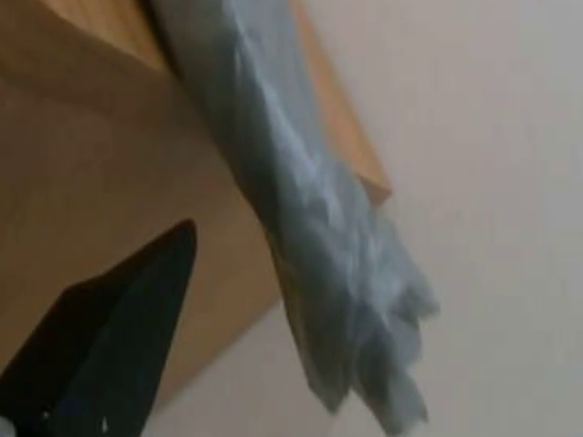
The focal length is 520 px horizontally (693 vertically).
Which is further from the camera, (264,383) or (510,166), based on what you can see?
(264,383)

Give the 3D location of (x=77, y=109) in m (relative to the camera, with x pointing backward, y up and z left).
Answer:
(-0.114, 0.017, 0.044)

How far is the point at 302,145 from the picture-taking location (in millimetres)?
101

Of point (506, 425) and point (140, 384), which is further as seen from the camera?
point (506, 425)

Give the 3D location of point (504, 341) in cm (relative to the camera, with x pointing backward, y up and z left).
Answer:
(-35.7, -6.6, -15.1)

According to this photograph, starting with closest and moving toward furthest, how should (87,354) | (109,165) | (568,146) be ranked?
(87,354)
(109,165)
(568,146)

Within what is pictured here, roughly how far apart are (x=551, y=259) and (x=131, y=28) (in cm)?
32.5

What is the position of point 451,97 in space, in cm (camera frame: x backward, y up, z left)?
(-37.2, 6.7, -11.9)

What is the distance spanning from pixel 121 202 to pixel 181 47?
0.172 ft

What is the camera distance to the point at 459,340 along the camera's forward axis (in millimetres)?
367

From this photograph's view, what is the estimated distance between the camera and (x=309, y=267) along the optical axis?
4.03 inches

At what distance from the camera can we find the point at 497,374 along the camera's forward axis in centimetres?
35.8

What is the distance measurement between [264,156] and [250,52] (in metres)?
0.015

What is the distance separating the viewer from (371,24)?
0.393 meters

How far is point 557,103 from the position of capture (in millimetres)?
347

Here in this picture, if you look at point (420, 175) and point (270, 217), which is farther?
point (420, 175)

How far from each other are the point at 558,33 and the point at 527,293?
143 mm

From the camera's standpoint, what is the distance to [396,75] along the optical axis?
1.267ft

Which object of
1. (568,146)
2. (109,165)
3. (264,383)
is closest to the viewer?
(109,165)

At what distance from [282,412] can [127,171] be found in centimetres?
29.8

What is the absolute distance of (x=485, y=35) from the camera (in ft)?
1.197

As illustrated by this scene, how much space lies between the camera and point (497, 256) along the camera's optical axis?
359mm
